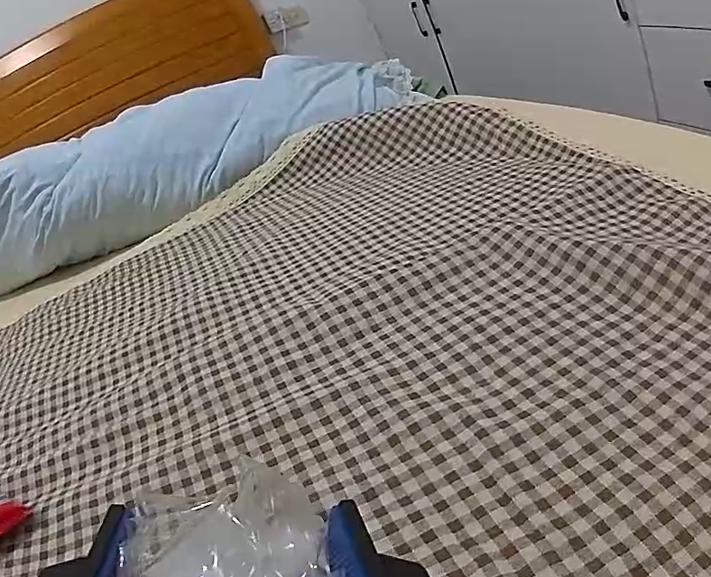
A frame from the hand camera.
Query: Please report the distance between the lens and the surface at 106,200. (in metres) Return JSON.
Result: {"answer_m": 0.780}
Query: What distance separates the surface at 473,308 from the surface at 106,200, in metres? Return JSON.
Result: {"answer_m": 0.632}
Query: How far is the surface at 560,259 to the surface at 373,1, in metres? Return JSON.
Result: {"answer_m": 1.831}
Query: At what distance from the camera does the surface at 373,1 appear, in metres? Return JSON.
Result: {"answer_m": 1.877}
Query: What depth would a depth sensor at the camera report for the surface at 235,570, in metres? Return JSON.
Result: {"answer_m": 0.091}
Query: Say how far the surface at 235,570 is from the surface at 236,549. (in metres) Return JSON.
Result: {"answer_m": 0.005}
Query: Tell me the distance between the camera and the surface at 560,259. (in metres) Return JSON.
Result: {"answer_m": 0.372}
